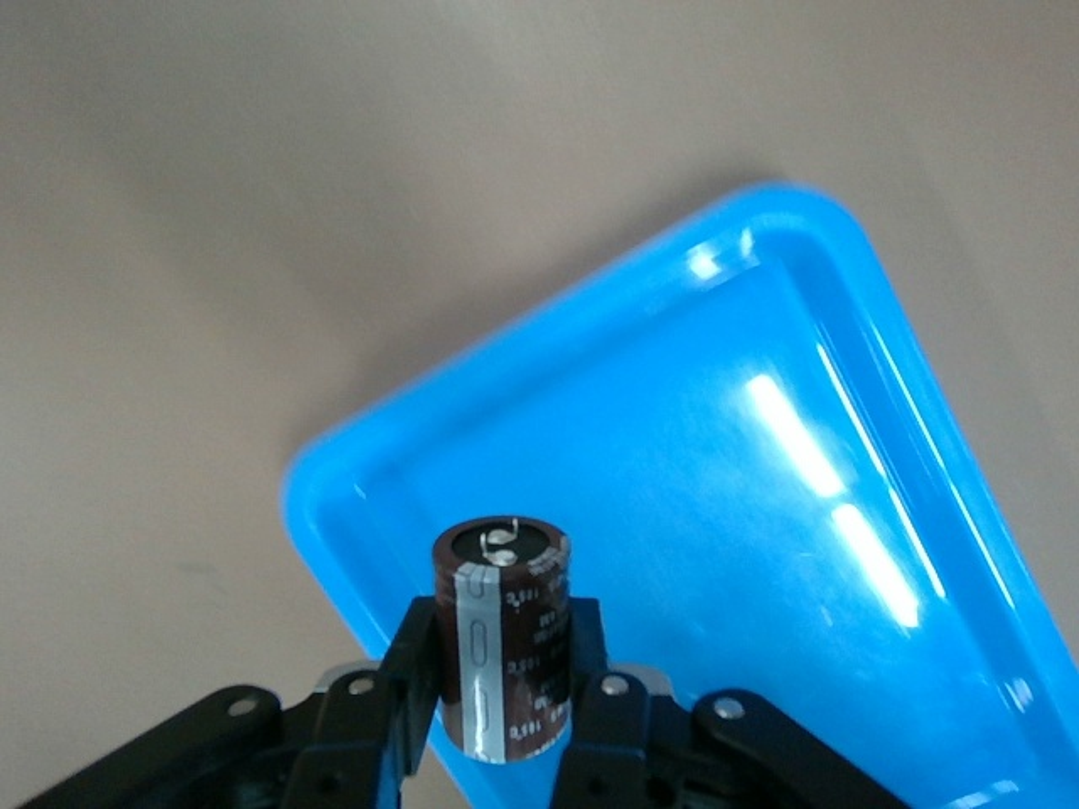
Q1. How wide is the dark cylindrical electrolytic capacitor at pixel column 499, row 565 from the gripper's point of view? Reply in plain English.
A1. The dark cylindrical electrolytic capacitor at pixel column 499, row 565 has a width of 1.0 in.

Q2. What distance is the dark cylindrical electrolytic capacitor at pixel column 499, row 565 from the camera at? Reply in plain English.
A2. The dark cylindrical electrolytic capacitor at pixel column 499, row 565 has a depth from the camera of 5.2 in.

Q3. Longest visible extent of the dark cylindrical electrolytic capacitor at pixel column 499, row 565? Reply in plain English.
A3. The maximum extent of the dark cylindrical electrolytic capacitor at pixel column 499, row 565 is roughly 2.0 in.

